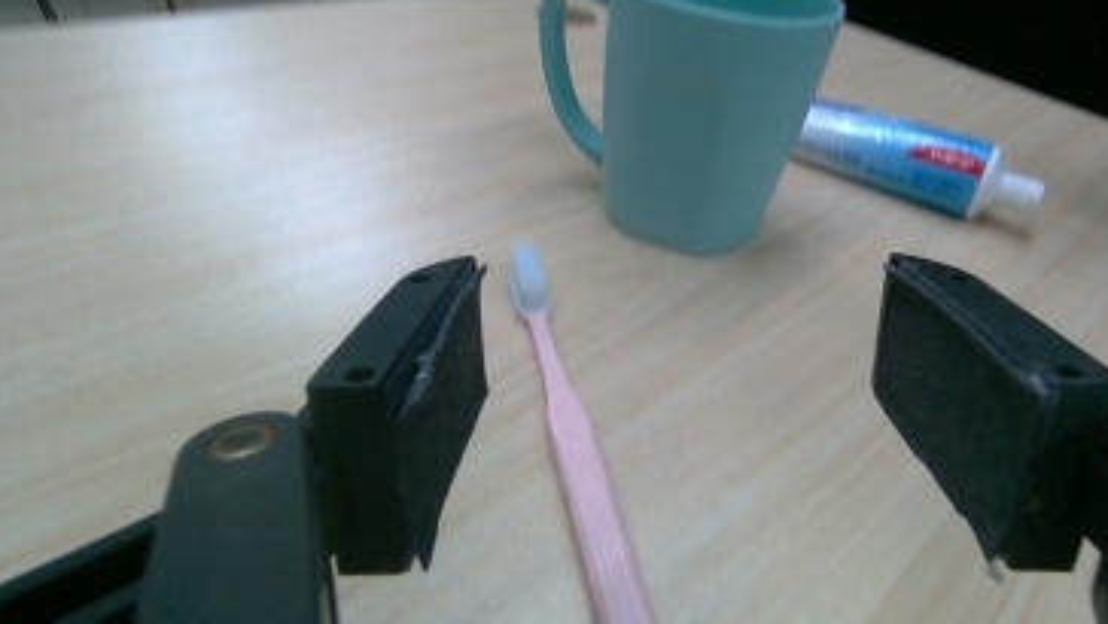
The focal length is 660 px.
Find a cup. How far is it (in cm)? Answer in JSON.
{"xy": [710, 101], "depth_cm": 23.0}
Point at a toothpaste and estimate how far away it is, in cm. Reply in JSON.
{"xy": [914, 159], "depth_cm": 32.7}
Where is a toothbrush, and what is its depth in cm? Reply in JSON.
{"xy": [573, 448], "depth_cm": 18.8}
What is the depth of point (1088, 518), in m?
0.067
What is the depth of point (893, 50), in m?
0.563
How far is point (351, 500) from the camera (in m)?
0.069
